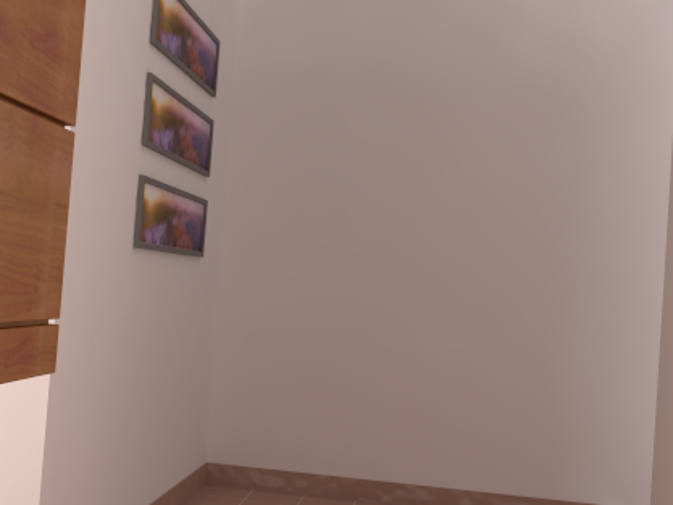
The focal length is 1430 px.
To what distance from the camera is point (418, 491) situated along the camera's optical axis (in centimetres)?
675

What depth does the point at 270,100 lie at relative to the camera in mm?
6852

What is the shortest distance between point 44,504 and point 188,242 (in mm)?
2084

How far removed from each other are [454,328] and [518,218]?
59 centimetres

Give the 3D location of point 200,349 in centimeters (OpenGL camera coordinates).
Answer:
(-61, -43, -642)

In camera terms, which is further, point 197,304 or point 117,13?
point 197,304

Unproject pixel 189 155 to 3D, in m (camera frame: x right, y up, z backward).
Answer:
(-0.59, 0.39, -5.72)

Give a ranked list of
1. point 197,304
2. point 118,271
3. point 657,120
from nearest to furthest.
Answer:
point 118,271 → point 197,304 → point 657,120

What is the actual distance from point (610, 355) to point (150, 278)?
2.48m

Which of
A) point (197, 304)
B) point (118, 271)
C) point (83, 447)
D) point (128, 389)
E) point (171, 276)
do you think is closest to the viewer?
point (83, 447)

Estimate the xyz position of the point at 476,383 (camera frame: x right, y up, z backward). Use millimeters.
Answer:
(634, -598, -6756)

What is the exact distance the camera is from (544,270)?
675 cm

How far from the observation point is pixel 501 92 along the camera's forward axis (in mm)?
6781

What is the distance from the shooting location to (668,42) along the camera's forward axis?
265 inches

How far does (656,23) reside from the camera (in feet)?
22.1

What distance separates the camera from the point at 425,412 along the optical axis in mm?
6768

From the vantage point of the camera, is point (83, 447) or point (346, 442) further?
point (346, 442)

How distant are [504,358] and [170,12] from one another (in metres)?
2.52

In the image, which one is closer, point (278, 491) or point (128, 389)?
point (128, 389)

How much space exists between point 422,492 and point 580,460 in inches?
28.4

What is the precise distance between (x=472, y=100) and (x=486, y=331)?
1.07 metres

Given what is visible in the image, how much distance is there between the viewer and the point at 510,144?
22.2 ft

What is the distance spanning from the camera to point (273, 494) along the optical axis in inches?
263
